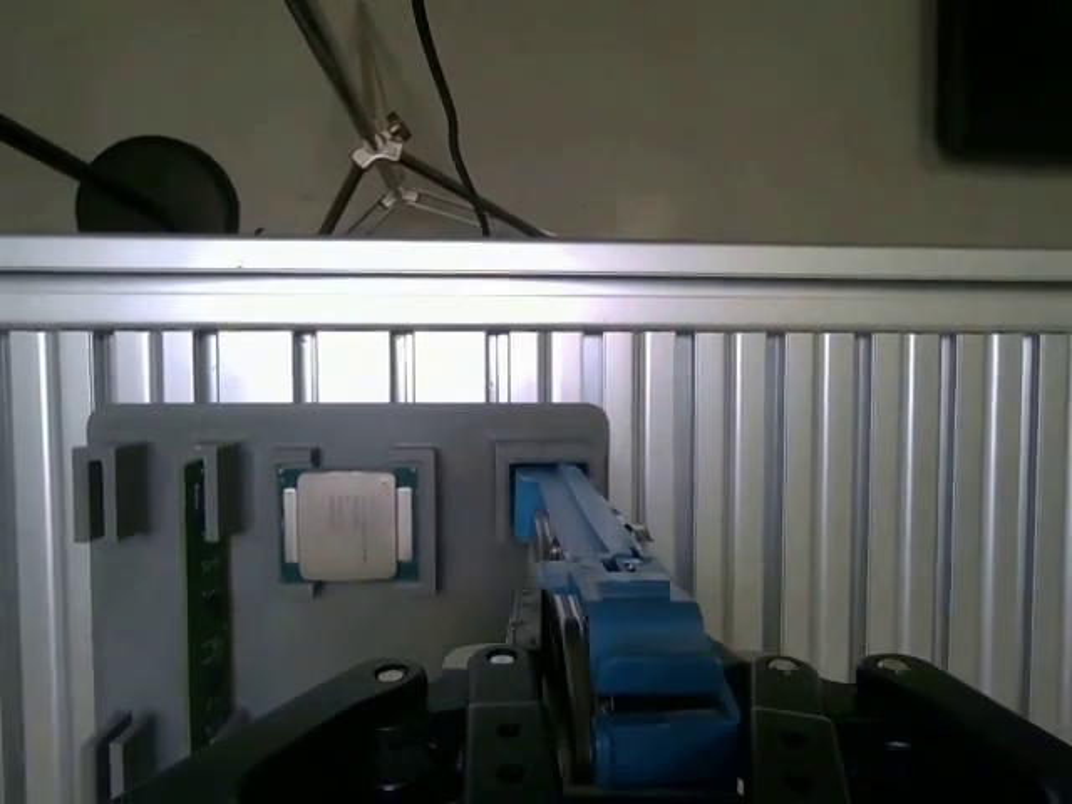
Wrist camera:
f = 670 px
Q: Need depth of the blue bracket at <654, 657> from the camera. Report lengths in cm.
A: Measured from the camera, the blue bracket at <654, 657> is 10.6 cm away.
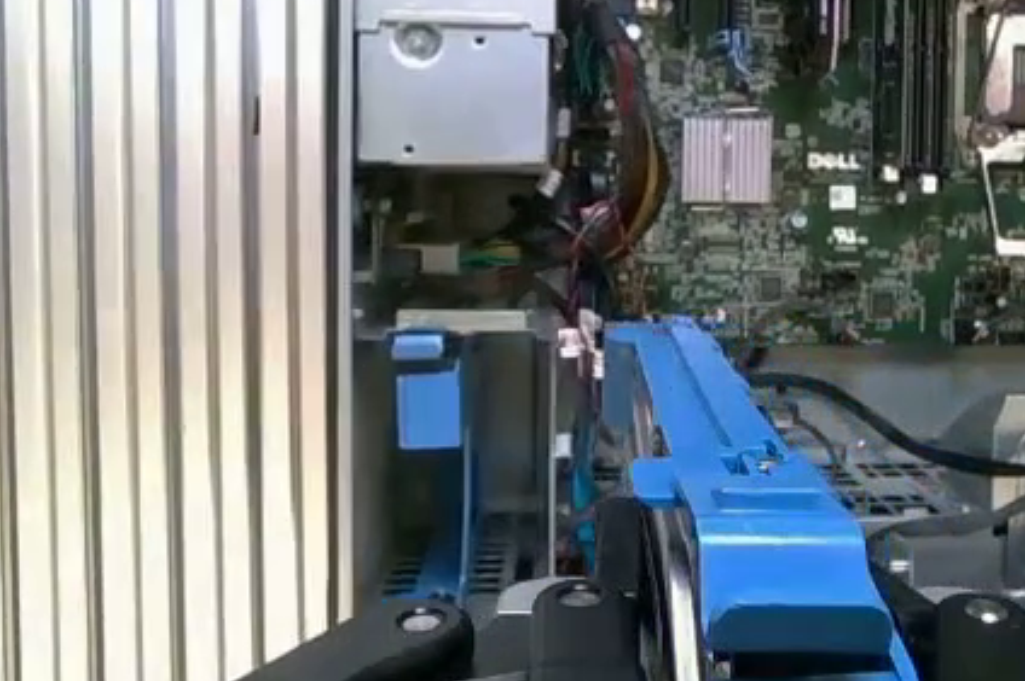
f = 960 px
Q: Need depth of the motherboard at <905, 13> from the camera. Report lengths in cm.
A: Measured from the camera, the motherboard at <905, 13> is 47.9 cm away.
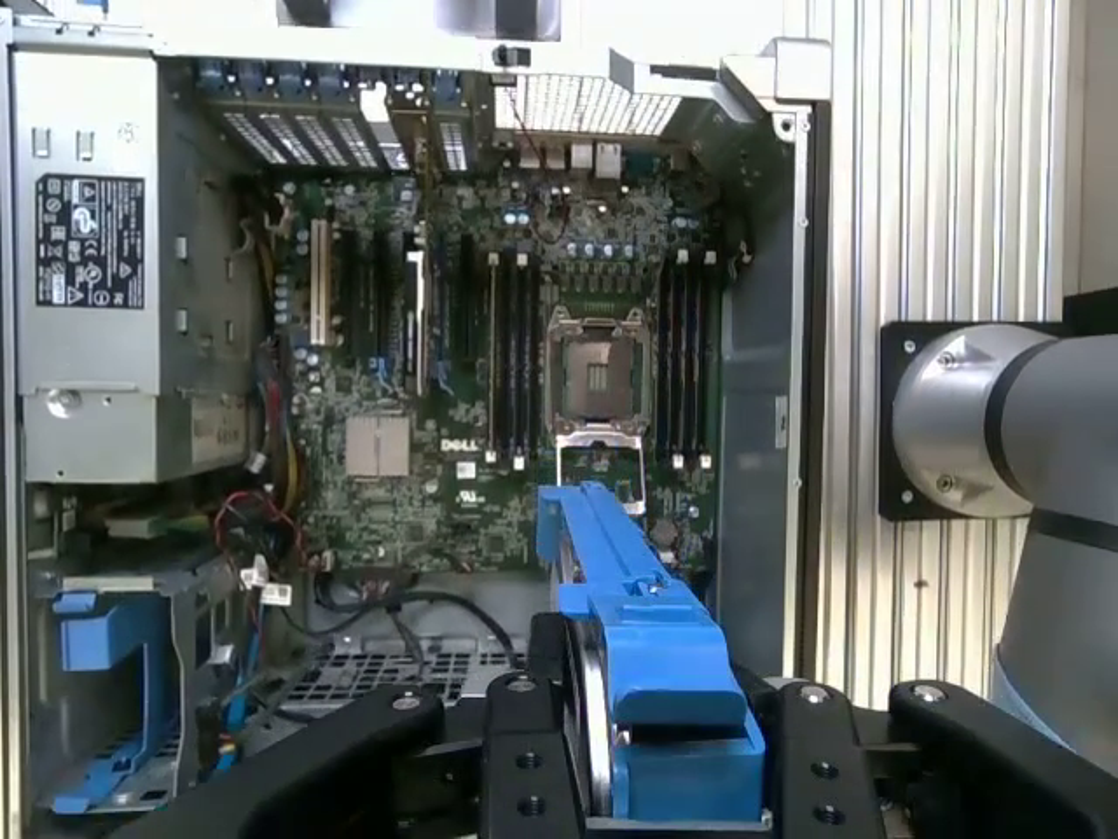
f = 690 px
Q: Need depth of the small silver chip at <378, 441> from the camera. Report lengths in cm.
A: Measured from the camera, the small silver chip at <378, 441> is 49.2 cm away.
